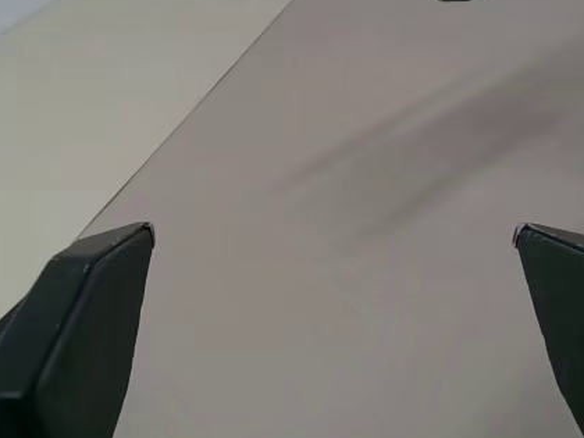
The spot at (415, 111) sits forty-nine centimetres from the camera.
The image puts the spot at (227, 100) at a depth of fifty-five centimetres.
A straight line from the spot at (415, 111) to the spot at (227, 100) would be nineteen centimetres long.
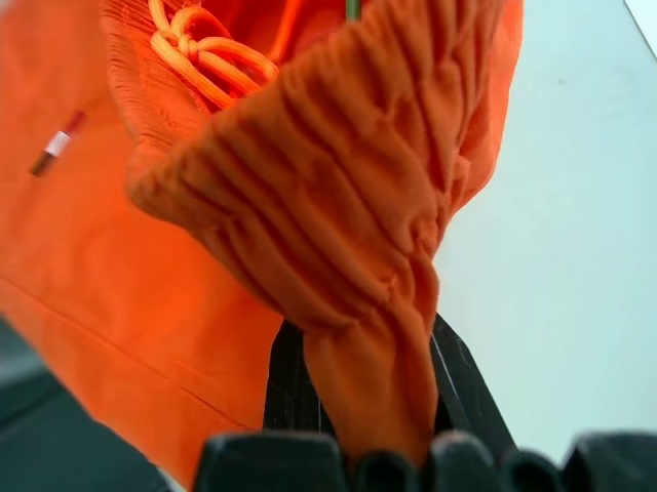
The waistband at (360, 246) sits six centimetres from the camera.
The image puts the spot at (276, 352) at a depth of seven centimetres.
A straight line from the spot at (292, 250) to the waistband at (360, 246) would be one centimetre long.
